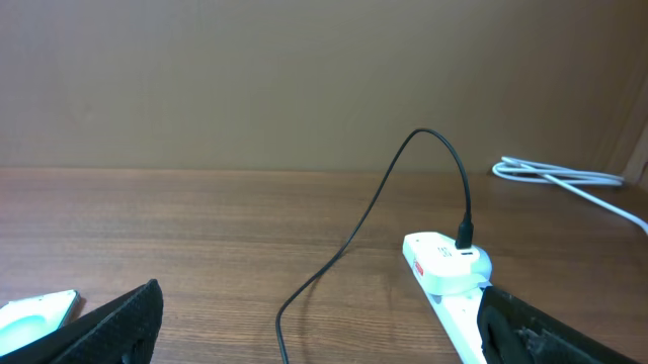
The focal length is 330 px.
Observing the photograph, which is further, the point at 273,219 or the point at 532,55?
the point at 532,55

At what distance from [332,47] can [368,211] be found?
0.275 m

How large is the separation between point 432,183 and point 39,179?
2.362 feet

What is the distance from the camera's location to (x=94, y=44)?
551 mm

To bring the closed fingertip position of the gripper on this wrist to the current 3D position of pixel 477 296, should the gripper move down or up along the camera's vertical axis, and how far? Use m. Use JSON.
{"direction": "down", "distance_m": 0.072}

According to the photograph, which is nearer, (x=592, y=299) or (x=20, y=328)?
(x=20, y=328)

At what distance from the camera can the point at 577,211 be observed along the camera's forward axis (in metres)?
0.493

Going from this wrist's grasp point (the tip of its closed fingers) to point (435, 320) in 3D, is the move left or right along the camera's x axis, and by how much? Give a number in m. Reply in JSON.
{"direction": "right", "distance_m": 0.111}

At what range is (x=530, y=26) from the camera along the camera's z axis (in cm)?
51.3

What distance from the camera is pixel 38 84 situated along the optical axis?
585 mm

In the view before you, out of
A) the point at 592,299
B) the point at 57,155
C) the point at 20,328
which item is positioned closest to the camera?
the point at 20,328

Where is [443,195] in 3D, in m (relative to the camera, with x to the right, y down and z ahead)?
(0.203, 0.024, 0.540)

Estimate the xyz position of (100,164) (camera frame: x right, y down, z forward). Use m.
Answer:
(-0.439, -0.034, 0.650)

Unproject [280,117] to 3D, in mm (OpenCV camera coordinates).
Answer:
(-72, -115, 595)

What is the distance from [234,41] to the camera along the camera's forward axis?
540mm

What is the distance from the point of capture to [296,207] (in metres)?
0.507

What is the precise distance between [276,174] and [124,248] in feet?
0.920

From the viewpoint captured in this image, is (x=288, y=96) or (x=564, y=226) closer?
(x=564, y=226)

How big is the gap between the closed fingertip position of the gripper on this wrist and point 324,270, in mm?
291

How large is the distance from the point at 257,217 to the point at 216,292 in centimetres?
14.9

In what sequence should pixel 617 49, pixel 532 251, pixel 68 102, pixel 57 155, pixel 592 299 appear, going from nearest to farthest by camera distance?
1. pixel 592 299
2. pixel 532 251
3. pixel 617 49
4. pixel 68 102
5. pixel 57 155

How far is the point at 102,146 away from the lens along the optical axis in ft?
2.074

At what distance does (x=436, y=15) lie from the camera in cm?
51.1

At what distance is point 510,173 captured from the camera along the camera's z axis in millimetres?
605

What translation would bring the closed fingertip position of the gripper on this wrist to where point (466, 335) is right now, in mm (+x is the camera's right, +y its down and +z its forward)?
(121, 94, 177)

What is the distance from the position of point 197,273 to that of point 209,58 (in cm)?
36.5

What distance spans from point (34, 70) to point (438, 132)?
727 mm
